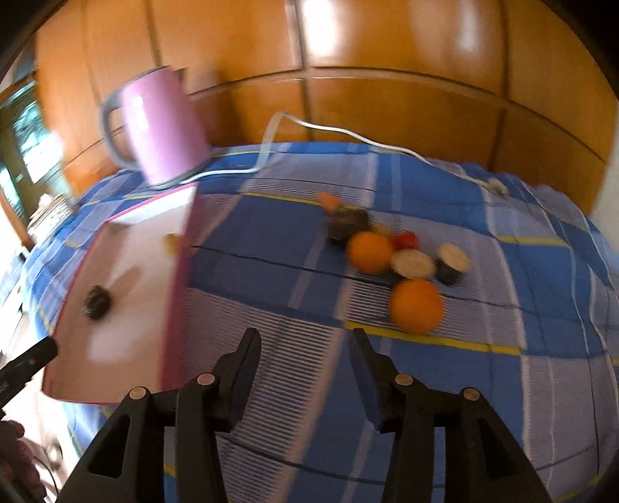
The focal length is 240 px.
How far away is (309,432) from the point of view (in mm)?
122

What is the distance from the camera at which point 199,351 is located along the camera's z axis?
6.51 inches

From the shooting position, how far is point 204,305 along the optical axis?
196 mm

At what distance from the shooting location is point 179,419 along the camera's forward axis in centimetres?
5.3

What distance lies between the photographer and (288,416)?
130mm

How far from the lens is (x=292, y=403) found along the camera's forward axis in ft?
0.447

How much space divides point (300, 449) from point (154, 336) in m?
0.149

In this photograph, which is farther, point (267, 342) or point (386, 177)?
point (386, 177)

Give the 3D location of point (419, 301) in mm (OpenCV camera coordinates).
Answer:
(77, 21, 145)

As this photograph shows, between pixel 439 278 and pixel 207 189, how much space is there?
1.114 feet

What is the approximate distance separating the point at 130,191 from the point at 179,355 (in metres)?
0.492

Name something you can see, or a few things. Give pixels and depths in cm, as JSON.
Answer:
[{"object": "dark fruit", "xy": [347, 224], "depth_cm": 21.9}]

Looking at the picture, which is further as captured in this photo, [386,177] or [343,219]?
[386,177]

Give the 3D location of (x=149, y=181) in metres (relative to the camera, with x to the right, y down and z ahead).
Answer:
(-0.310, -0.178, 0.380)

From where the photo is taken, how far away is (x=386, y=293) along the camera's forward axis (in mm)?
192

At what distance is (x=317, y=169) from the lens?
13.62 inches

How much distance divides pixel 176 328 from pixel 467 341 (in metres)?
0.230

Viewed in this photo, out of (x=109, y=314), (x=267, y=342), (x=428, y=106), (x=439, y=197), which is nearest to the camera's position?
(x=267, y=342)
